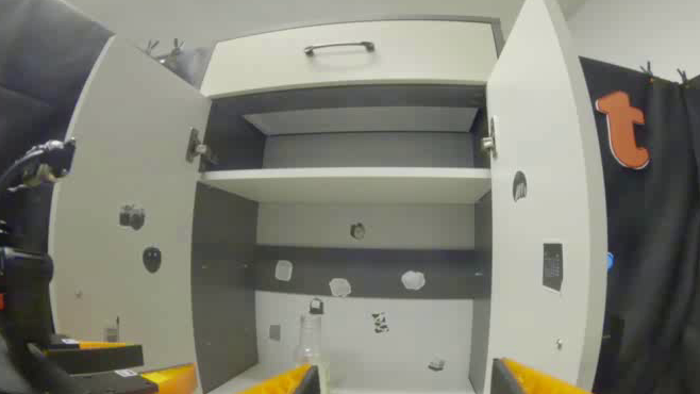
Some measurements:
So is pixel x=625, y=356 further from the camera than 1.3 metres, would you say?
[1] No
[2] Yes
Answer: 1
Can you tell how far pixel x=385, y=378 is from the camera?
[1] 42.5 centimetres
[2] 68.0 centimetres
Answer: 2
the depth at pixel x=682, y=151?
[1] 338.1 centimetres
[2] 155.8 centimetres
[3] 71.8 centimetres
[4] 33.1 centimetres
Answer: 3
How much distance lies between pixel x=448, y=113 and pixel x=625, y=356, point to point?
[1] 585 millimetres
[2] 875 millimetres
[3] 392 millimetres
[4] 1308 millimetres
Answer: 2
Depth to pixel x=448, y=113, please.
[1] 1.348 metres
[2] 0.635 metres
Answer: 2
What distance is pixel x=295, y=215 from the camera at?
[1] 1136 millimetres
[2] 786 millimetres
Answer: 2
